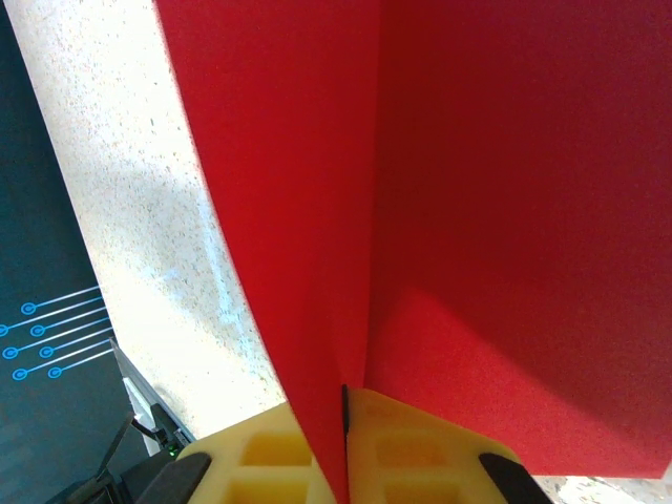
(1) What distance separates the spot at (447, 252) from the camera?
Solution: Estimated at 10.4 cm.
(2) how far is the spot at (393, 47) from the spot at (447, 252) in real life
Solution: Around 5.1 cm.
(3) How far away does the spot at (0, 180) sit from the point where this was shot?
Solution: Its depth is about 54.4 cm.
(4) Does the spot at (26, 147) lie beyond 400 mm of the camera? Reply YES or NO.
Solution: YES
